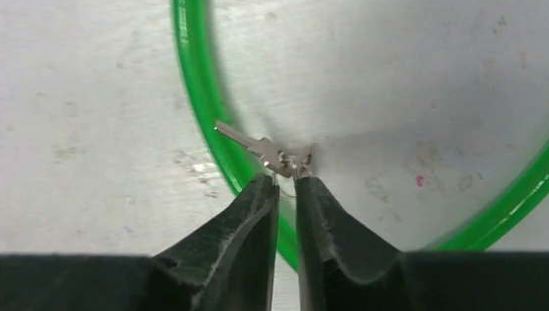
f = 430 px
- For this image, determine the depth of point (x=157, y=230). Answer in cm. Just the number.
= 23
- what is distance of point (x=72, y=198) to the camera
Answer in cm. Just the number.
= 23
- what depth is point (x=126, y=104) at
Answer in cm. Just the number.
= 21
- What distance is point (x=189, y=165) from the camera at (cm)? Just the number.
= 21
